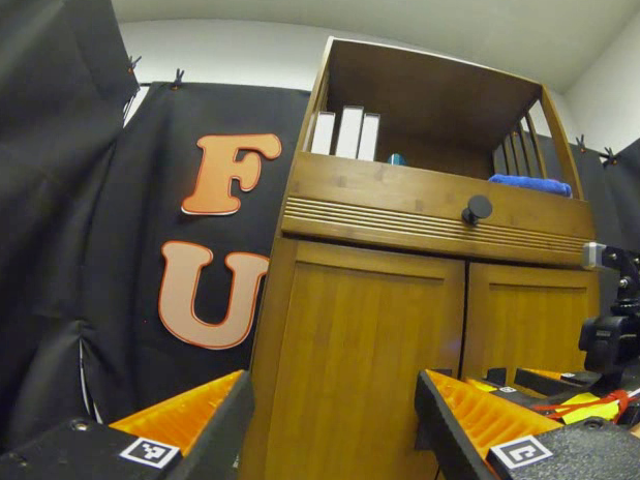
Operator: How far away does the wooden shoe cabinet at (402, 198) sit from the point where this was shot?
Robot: Roughly 19.9 inches
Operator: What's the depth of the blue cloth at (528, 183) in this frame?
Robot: Roughly 21.6 inches
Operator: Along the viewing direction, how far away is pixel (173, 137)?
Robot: Roughly 40.9 inches
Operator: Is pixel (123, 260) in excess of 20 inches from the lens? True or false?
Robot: True
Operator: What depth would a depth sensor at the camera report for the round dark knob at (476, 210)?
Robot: Roughly 17.9 inches
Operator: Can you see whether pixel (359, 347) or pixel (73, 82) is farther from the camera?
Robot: Pixel (73, 82)
